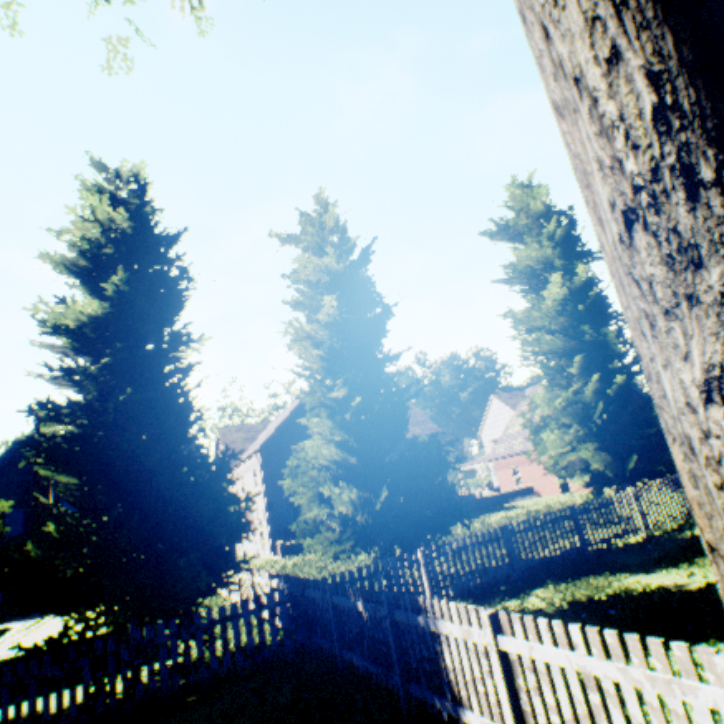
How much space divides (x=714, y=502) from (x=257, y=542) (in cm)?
4231

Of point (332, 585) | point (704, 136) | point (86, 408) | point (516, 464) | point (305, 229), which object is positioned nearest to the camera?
point (704, 136)

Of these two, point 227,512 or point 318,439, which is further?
point 318,439

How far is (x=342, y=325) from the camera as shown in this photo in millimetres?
15880

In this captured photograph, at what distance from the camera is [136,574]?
10625 millimetres

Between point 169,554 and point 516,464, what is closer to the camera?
point 169,554

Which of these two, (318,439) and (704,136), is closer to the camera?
(704,136)

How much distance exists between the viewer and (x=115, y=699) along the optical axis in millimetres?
9578

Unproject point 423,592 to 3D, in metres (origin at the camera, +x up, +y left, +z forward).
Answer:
(-4.97, -1.35, 12.42)

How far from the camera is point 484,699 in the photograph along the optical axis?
18.8 ft

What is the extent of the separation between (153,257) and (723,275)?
13813mm

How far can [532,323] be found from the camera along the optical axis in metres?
20.1

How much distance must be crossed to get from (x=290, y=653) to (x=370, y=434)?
19.6 ft

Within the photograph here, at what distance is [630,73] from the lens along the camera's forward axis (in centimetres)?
133

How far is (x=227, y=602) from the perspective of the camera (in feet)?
67.6

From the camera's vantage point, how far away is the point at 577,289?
64.6 feet

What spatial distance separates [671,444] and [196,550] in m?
11.5

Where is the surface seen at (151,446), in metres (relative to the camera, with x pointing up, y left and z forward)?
(-1.71, 4.45, 11.56)

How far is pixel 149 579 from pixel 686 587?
10.0 meters

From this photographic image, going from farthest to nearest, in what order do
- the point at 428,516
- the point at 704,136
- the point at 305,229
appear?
the point at 305,229
the point at 428,516
the point at 704,136

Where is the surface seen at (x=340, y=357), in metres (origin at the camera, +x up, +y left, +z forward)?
(0.22, 0.63, 15.48)

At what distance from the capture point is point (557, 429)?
69.9 ft

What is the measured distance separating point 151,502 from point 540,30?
12373 mm
